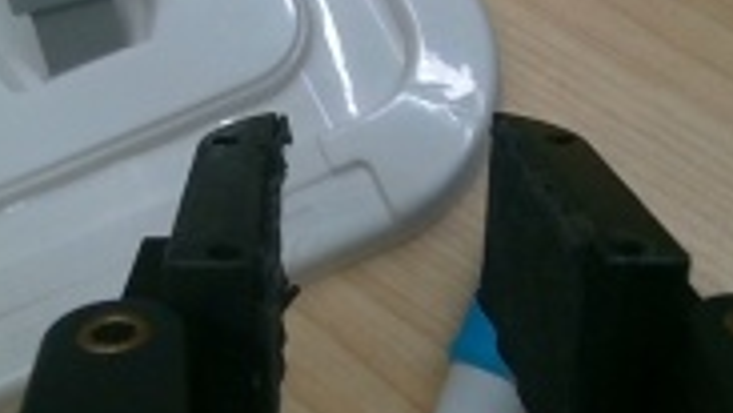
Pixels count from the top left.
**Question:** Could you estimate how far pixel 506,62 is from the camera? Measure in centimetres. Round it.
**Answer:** 20

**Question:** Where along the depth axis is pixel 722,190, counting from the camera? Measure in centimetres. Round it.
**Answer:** 19

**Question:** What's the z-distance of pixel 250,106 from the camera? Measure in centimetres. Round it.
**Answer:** 18

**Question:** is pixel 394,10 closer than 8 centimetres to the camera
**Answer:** no

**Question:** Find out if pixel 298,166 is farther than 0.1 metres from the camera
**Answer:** yes

